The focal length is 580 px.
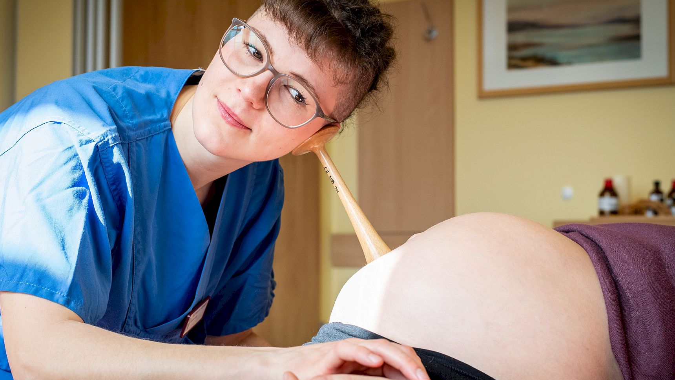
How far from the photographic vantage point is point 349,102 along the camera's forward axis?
1.20 metres

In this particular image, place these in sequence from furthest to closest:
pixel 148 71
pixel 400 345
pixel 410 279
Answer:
pixel 148 71 → pixel 410 279 → pixel 400 345

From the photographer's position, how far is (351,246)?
395 centimetres

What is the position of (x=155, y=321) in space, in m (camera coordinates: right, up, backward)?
(-0.35, -0.25, -1.09)

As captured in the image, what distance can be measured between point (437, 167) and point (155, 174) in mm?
2970

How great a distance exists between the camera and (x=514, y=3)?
364 cm

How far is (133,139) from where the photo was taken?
3.10ft

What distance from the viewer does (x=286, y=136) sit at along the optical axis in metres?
1.09

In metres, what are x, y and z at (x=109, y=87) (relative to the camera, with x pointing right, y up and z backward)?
(-0.39, 0.17, -0.97)

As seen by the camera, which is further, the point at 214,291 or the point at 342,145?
the point at 342,145

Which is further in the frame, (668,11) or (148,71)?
(668,11)

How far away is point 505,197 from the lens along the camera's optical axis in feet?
12.0

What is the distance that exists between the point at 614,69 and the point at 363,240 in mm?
2930

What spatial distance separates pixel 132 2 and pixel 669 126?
296 centimetres

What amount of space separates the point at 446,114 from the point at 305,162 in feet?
3.24

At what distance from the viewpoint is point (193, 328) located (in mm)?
1288

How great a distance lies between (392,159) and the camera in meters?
3.93

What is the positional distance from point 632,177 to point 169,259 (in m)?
3.11

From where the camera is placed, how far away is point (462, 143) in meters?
3.76

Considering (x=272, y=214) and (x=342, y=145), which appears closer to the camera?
(x=272, y=214)

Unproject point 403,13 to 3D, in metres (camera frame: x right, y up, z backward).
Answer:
(0.44, 1.17, -3.88)

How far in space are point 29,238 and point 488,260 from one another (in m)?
0.58

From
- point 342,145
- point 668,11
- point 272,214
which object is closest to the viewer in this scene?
point 272,214
